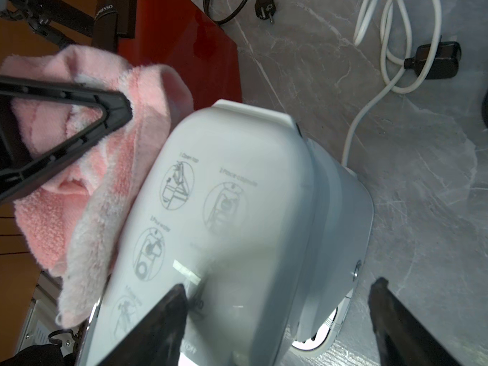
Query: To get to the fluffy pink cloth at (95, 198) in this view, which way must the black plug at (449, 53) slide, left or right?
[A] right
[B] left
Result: B
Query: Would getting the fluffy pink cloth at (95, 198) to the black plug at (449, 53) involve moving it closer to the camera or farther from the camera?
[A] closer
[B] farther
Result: B
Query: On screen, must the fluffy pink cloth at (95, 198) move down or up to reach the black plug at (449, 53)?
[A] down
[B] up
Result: B
